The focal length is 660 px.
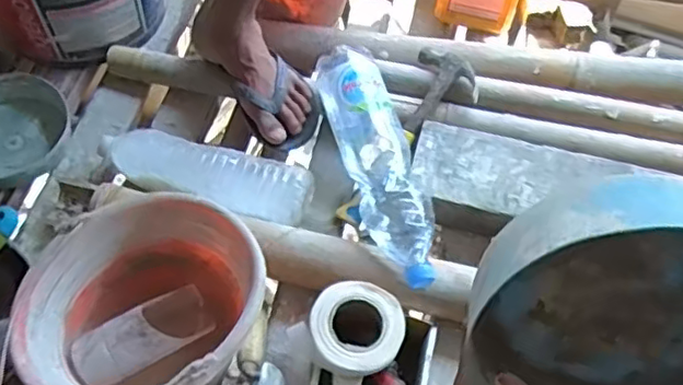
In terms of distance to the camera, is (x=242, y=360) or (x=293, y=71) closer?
(x=242, y=360)

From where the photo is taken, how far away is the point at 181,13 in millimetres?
1129

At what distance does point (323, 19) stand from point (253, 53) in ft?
0.705

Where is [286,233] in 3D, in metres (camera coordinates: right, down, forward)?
(-0.069, 0.051, 0.812)

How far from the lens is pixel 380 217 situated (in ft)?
2.696

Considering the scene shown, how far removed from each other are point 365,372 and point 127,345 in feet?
0.857

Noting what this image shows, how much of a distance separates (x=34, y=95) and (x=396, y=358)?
2.105ft

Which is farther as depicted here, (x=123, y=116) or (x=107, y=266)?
(x=123, y=116)

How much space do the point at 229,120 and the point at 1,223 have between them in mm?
375

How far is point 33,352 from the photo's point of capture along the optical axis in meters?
0.662

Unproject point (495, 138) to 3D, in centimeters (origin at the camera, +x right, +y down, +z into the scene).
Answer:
(21.0, -7.4, 89.6)

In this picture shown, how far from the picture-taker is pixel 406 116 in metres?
0.909

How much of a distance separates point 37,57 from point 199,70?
10.14 inches

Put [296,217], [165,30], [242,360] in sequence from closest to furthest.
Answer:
[242,360], [296,217], [165,30]

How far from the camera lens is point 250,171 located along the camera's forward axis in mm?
862

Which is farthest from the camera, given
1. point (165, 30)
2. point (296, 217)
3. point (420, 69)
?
point (165, 30)

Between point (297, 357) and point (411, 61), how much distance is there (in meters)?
0.461

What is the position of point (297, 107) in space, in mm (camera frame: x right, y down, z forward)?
(-61, -118, 909)

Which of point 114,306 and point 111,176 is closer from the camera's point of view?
point 114,306

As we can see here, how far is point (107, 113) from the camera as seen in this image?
101.1cm

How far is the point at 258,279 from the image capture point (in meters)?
0.680

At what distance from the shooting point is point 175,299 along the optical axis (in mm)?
763

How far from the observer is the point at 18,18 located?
0.943 metres
